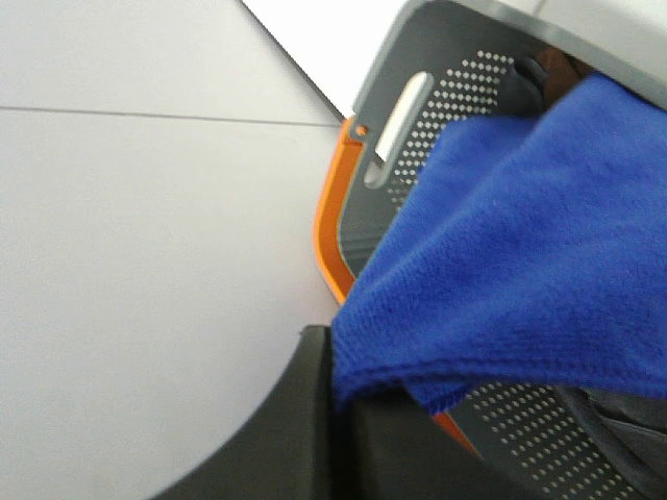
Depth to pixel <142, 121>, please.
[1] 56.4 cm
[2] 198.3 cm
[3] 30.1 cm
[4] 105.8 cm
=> [1]
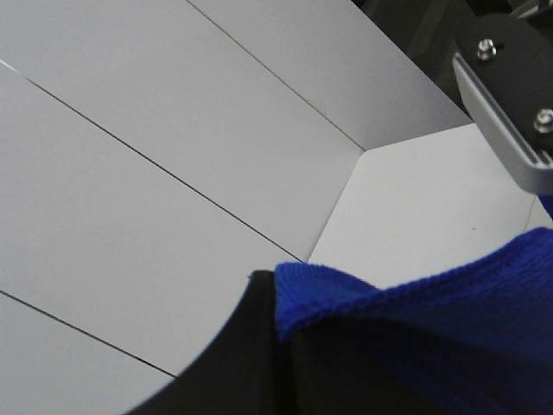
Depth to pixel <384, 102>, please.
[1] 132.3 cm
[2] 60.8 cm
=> [1]
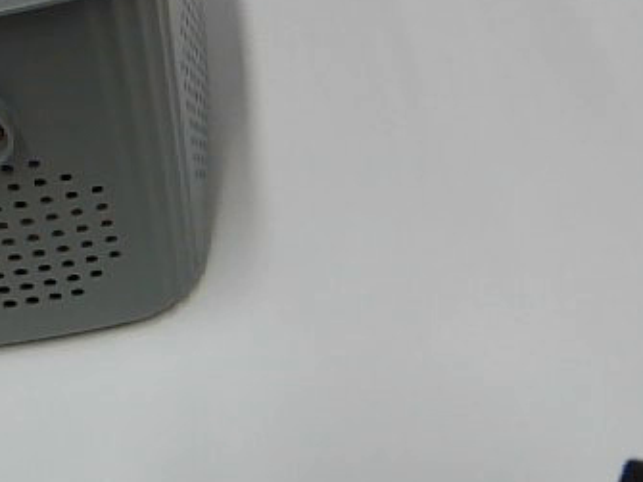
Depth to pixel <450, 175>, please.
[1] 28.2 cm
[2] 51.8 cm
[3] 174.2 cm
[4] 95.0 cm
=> [2]
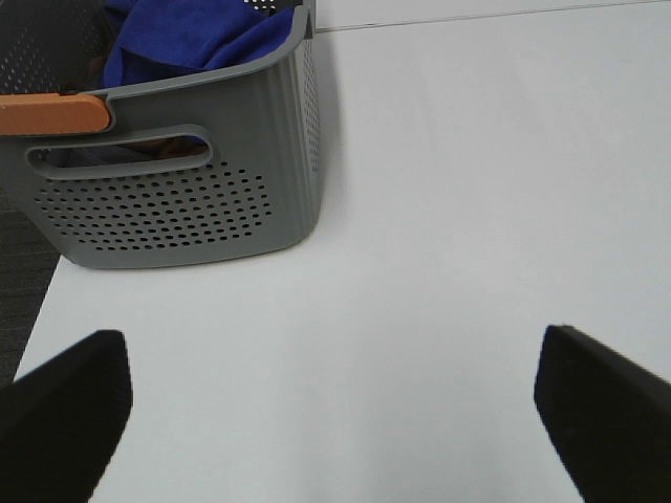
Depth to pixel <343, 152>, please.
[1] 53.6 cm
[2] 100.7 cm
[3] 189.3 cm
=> [1]
